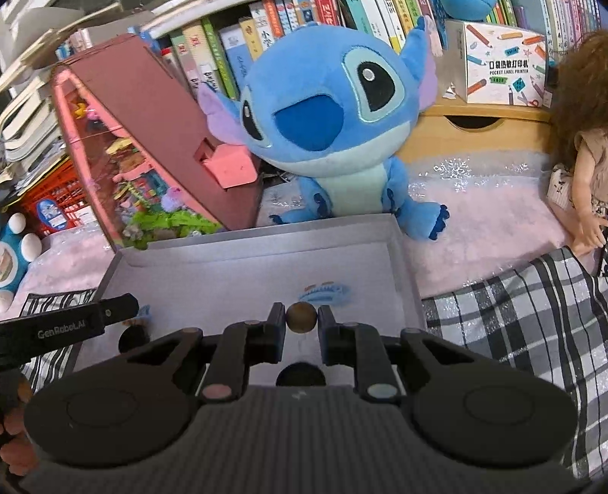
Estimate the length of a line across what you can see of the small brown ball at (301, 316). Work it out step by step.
True size ~ 1.5 cm
Edges: (301, 301), (301, 333)
Size in pixels = 333 - 301 = 32 px
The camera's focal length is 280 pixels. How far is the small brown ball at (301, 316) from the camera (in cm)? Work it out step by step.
Distance = focal length * true size / size in pixels = 280 * 1.5 / 32 = 13.1 cm
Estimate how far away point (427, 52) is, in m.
0.19
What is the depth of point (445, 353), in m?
0.07
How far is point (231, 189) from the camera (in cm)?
27.0
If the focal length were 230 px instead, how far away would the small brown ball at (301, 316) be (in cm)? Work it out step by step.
Distance = focal length * true size / size in pixels = 230 * 1.5 / 32 = 10.8 cm
